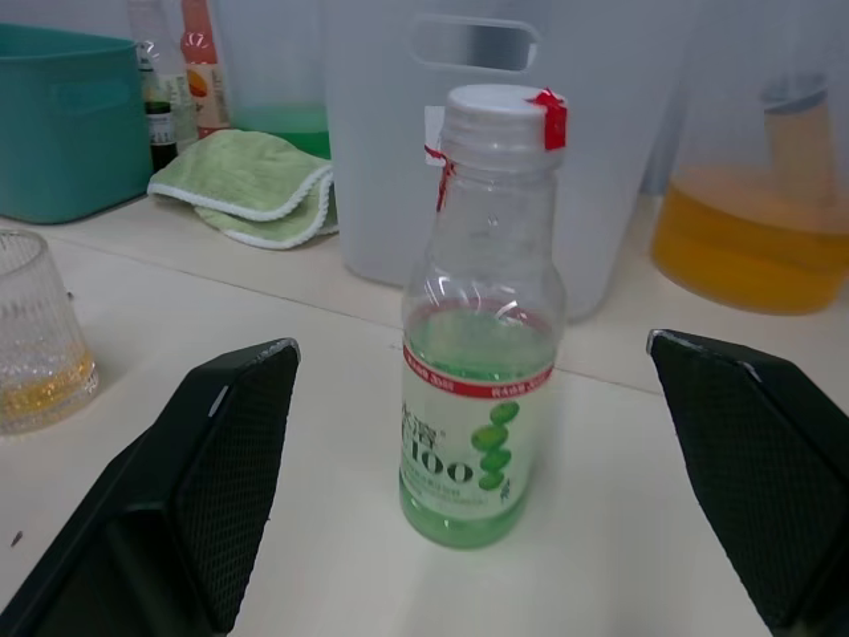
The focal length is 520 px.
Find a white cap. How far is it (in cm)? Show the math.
Location: (494, 129)
Edge pixels: (443, 128), (544, 128)
Apparent size = 544 - 443 = 101 px
Physical size ≈ 3.1 cm
Depth = focal length × physical size / apparent size = 520 × 3.1 / 101 = 16.0 cm
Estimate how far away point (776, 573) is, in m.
0.068
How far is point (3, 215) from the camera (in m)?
0.505
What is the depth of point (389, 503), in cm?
26.3
